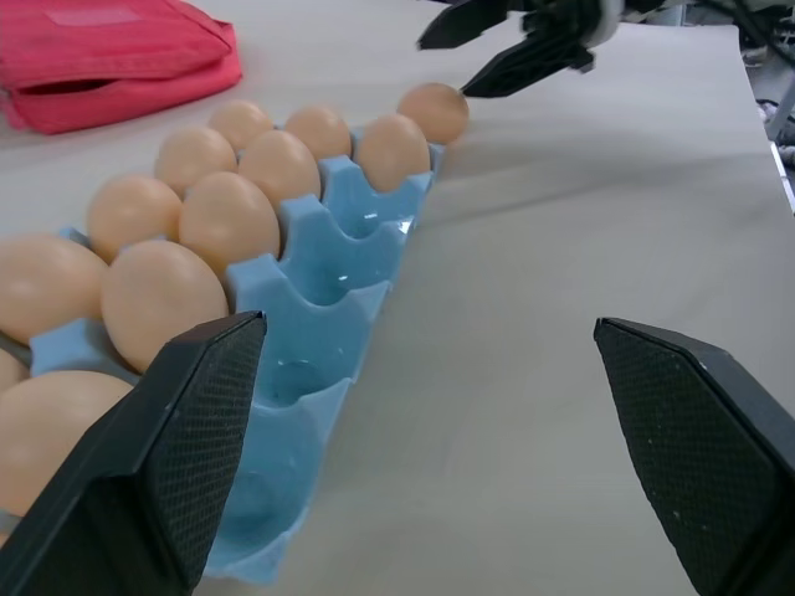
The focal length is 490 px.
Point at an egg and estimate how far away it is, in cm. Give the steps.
Position in the image: (393, 152)
Edge pixels: (361, 167), (421, 134)
Size in pixels = sqrt((421 - 361)^2 + (167 - 134)^2) = 68 px
Real size ≈ 3.8 cm
Depth = focal length * real size / size in pixels = 490 * 3.8 / 68 = 27.4 cm
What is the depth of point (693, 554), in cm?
7.0
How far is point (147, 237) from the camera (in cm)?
20.2
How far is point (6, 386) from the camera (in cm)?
15.4
